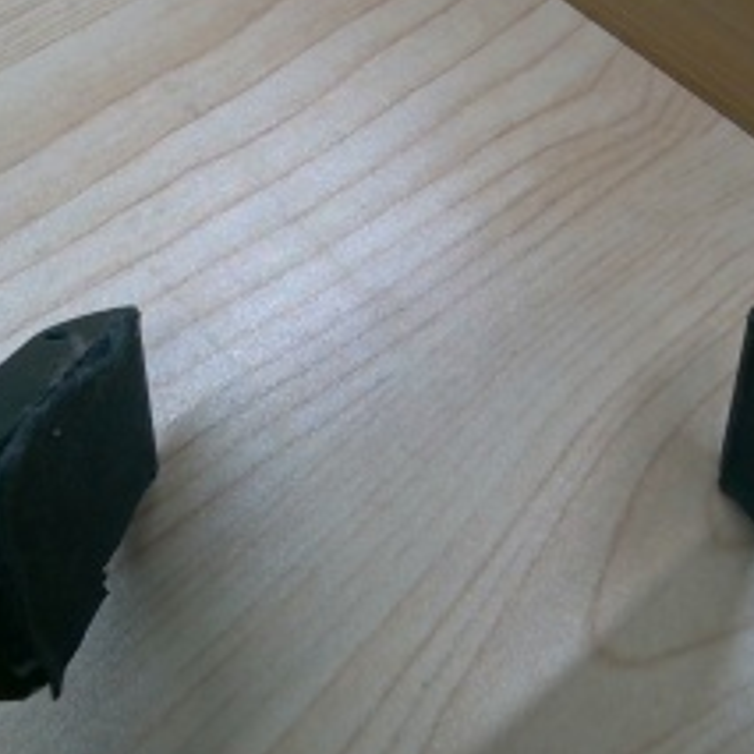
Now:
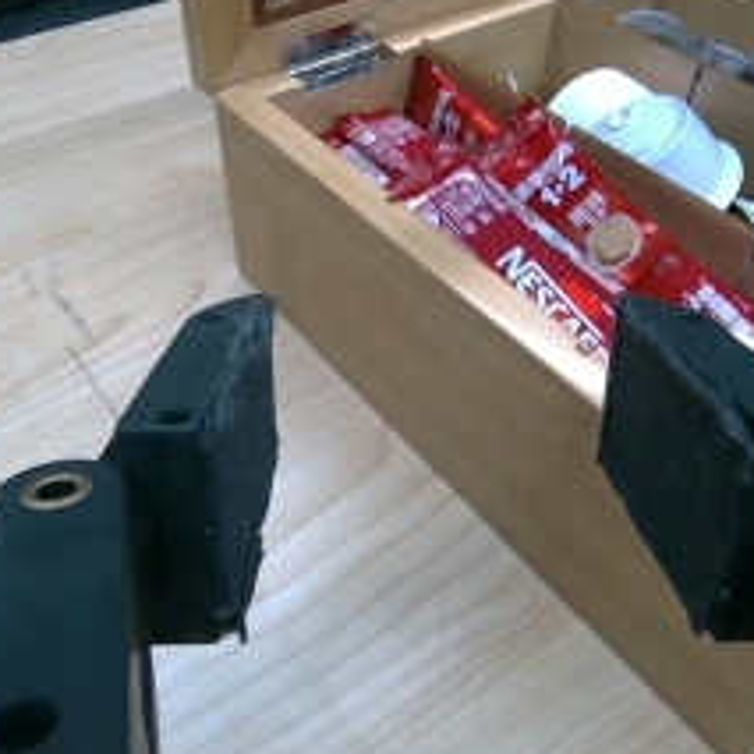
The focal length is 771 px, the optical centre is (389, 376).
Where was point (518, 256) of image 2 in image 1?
out of view
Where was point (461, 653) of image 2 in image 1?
[537, 171]
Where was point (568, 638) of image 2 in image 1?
[705, 146]
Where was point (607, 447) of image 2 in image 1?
on the gripper
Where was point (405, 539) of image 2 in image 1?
[431, 26]
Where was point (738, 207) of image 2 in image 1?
out of view
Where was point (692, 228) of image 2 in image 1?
out of view
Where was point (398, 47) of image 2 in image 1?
out of view
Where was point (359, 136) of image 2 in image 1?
out of view
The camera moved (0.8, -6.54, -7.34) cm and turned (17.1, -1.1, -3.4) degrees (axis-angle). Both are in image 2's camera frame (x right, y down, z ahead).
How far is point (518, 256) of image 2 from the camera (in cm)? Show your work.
Match in image 1: out of view, so can't triangulate
Depth by eye ≈ 19.9 cm
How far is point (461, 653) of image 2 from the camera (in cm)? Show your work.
Match in image 1: (537, 171)
Lens distortion: small
With the camera's turn undone = (537, 171) rotated by (-17.1, 1.1, 3.4) degrees = (552, 415)
Disparity in y = 415 − 653 = -238 px
Pixels from centre = 415 − 376 = 39 px
Depth = (focal length × move down − pixels from centre × move ahead) / disparity = (771 × (-6.54) − 39 × (-7.34)) / (-238) = (-5042.34 − (-286.26)) / (-238) = -4756.08 / (-238) = 20.0 cm
